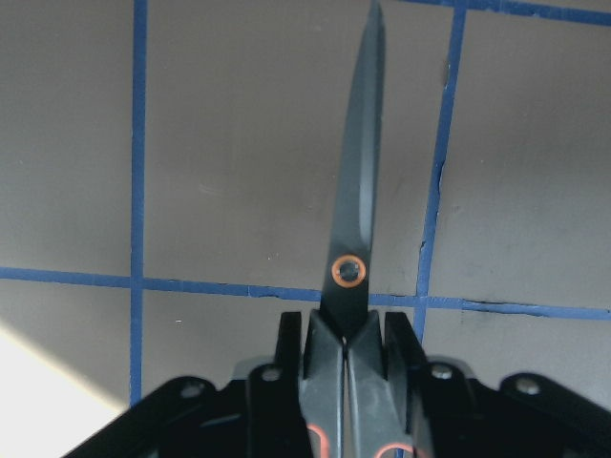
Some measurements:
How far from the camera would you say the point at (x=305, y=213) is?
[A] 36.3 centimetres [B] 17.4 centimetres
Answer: A
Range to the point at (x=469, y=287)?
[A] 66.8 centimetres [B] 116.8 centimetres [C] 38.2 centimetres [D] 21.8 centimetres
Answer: C
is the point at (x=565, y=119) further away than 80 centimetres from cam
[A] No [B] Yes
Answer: A
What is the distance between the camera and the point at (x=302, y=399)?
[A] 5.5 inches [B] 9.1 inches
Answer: A
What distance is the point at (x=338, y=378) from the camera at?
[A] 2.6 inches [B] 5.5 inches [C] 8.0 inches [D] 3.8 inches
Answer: B
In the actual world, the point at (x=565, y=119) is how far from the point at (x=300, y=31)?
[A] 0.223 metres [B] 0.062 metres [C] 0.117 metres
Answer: A
